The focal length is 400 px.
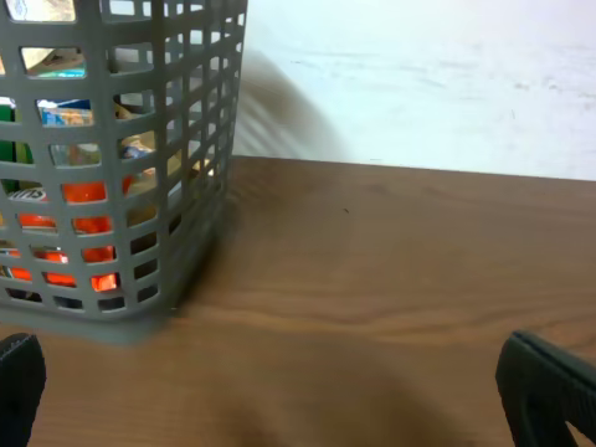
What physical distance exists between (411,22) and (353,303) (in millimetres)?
383

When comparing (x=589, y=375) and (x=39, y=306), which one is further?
(x=39, y=306)

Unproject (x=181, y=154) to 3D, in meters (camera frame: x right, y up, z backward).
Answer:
(-0.079, 0.047, -0.271)

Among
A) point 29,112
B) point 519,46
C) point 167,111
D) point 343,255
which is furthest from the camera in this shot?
point 519,46

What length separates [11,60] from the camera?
168 mm

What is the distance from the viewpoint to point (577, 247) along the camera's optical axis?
47.0cm

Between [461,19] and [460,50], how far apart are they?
38 millimetres

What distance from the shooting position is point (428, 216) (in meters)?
0.508

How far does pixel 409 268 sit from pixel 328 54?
318mm

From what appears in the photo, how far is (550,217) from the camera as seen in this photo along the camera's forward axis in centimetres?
52.5

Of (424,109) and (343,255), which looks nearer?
(343,255)

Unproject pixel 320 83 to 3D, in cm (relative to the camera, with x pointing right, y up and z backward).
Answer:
(3.2, 19.8, -57.3)

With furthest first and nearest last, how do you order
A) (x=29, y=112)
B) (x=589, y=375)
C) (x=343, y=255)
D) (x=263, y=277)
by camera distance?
(x=343, y=255)
(x=263, y=277)
(x=29, y=112)
(x=589, y=375)

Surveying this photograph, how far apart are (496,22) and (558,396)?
57.2 centimetres

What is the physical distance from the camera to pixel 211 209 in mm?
392

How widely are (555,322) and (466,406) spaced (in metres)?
0.141

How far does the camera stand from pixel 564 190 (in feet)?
1.956

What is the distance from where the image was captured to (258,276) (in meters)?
0.388

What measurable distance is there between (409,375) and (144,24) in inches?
11.20

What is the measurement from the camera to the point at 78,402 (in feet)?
0.860

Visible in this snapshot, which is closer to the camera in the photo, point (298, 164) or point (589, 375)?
point (589, 375)

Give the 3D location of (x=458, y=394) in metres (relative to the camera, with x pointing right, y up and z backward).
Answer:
(0.115, -0.122, -0.294)

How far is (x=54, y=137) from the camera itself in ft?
0.622
